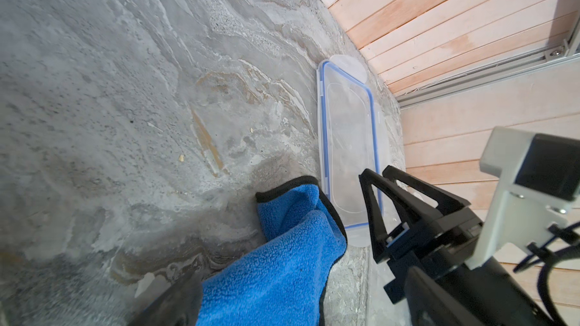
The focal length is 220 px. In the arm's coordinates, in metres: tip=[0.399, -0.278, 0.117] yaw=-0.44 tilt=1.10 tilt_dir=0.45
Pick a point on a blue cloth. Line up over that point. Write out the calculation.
Blue cloth: pixel (274, 276)
Going straight down, the gripper lands at: (227, 264)
Gap right in the image ≈ 0.028 m
Gap up in the image ≈ -0.009 m
Image right, in the arm's axes = (cos(yaw), sin(yaw)) = (cos(-0.44), sin(-0.44)) = (0.905, -0.426)
Image up, in the arm's axes = (-sin(yaw), cos(yaw)) = (0.426, 0.905)
Move = gap right · image right + gap up · image up = 0.028 · (0.905, -0.426) + (-0.009) · (0.426, 0.905) = (0.022, -0.020) m
New position = tip + move = (0.399, -0.278) + (0.022, -0.020) = (0.421, -0.298) m
Distance to move = √(0.022² + (-0.020)²) = 0.030 m
Already lined up (within 0.02 m)? 0.030 ≥ 0.02, so no
